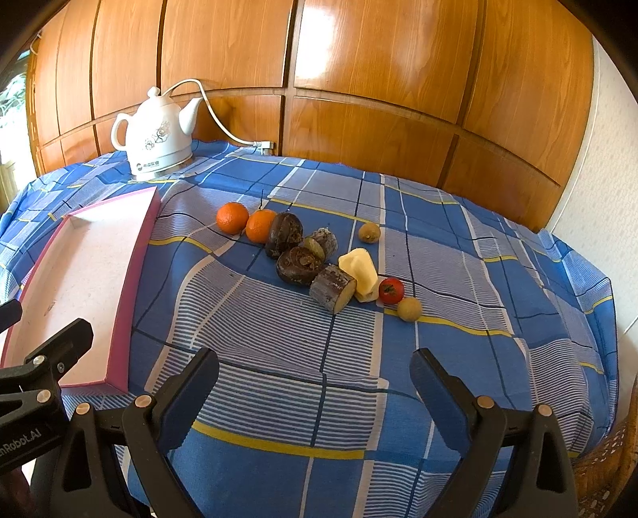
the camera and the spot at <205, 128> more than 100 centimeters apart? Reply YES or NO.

NO

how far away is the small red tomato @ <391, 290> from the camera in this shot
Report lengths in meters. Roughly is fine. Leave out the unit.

0.22

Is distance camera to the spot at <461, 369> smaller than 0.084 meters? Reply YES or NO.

NO

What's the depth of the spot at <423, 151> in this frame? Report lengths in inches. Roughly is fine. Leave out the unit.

18

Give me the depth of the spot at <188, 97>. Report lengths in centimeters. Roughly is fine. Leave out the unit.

44

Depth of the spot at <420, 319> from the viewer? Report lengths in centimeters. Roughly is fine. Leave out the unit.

22

